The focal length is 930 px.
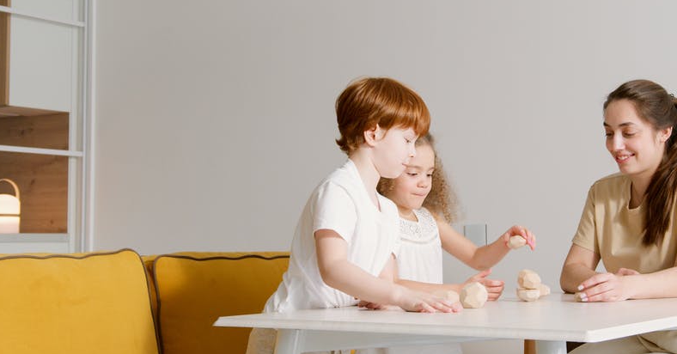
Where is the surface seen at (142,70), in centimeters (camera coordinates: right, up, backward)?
(-98, 54, -475)

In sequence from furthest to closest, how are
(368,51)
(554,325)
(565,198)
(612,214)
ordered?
(368,51)
(565,198)
(612,214)
(554,325)

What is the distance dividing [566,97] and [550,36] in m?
0.24

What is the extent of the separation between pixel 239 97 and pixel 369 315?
9.54ft

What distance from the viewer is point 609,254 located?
226 cm

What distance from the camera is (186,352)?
2.44m

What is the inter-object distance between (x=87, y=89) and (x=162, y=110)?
521 mm

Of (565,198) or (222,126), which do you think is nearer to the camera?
(565,198)

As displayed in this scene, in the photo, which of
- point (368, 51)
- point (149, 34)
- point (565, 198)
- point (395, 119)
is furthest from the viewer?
point (149, 34)

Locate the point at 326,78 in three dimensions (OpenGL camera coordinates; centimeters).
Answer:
(-5, 42, -402)

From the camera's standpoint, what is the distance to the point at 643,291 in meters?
1.90

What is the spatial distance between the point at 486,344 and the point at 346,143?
5.82ft

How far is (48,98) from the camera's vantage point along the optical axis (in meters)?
4.79

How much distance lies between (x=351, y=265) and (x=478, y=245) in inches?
73.0

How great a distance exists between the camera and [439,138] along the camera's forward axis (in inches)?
142

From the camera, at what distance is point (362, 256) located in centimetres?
186

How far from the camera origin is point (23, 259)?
7.13 ft

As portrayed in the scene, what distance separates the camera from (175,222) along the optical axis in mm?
4588

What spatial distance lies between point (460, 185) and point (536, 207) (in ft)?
1.09

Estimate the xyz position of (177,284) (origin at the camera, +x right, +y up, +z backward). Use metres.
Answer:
(-0.43, -0.29, -2.53)

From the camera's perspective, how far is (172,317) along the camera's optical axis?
97.1 inches

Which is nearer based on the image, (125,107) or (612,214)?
(612,214)
